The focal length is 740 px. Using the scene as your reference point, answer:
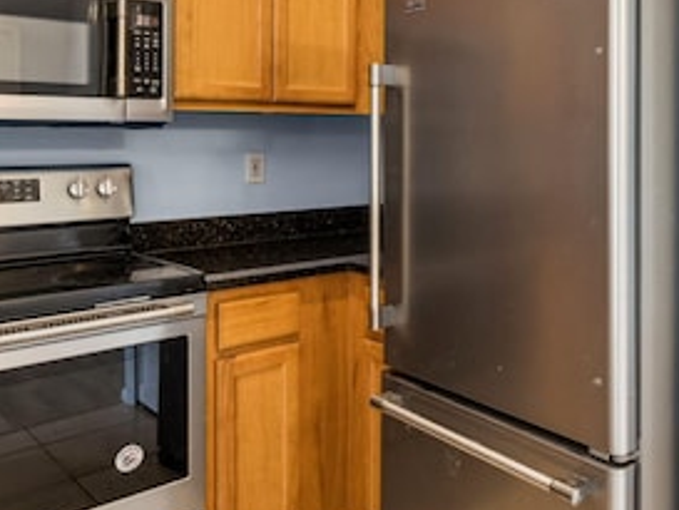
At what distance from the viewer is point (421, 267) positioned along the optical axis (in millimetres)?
1799

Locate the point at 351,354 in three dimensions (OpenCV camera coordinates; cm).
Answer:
(6, 31, 246)

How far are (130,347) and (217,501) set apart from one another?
543 millimetres

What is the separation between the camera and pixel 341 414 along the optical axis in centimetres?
250

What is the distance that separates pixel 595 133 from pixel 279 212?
1.74 m

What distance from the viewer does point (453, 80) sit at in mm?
1626

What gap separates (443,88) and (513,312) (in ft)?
1.75

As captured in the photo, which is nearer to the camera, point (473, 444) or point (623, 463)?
point (623, 463)

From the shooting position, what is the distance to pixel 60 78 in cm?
212

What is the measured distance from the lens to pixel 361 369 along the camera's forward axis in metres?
2.42

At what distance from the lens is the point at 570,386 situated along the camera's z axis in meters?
1.42

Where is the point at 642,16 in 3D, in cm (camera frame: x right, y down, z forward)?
(56, -44, 126)

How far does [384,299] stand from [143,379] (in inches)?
25.6

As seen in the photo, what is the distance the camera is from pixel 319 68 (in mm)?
2597

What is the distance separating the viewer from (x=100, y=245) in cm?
254

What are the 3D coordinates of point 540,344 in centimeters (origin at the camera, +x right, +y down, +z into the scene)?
(41, 18, 148)

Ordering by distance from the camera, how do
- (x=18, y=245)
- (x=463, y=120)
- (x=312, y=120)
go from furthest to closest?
(x=312, y=120)
(x=18, y=245)
(x=463, y=120)

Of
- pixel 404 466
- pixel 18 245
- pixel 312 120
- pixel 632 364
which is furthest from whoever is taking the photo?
pixel 312 120

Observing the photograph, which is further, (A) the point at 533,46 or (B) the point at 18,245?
(B) the point at 18,245

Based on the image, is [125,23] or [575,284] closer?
[575,284]

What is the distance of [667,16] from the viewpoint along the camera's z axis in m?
1.29

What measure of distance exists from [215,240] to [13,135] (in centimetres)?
69

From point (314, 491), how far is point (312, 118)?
52.2 inches
